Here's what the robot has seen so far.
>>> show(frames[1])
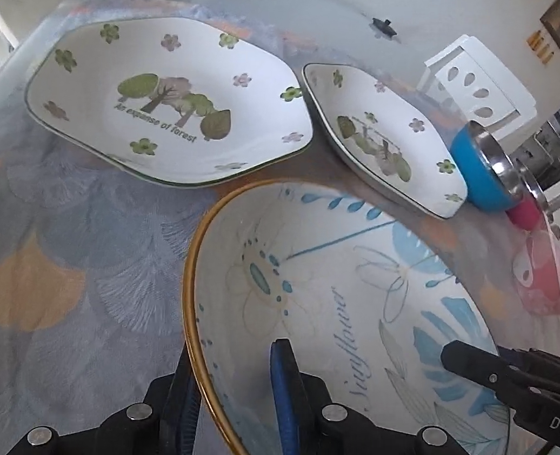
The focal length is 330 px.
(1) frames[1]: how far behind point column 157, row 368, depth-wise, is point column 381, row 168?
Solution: 0.172 m
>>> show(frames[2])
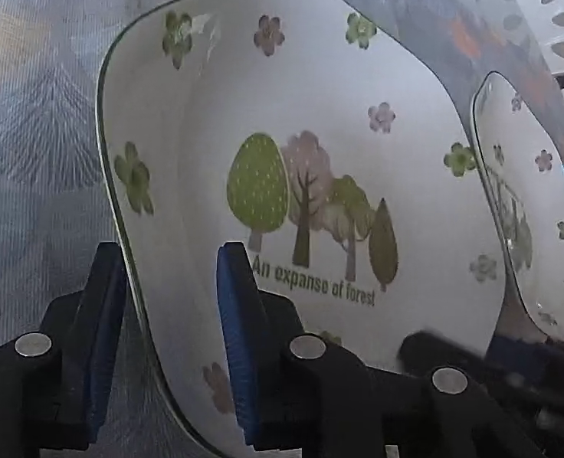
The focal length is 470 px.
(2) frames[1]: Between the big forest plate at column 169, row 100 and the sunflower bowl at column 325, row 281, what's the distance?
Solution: 0.166 m
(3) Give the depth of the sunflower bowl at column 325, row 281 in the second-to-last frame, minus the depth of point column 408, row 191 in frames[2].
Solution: -0.035 m
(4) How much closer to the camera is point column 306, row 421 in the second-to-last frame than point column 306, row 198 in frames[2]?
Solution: 0.108 m
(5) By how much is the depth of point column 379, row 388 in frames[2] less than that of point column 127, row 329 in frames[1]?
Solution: 0.049 m
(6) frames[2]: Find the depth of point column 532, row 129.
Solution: 0.343 m
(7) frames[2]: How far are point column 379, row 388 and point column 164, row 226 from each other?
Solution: 0.075 m
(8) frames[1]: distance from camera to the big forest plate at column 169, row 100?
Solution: 0.221 m
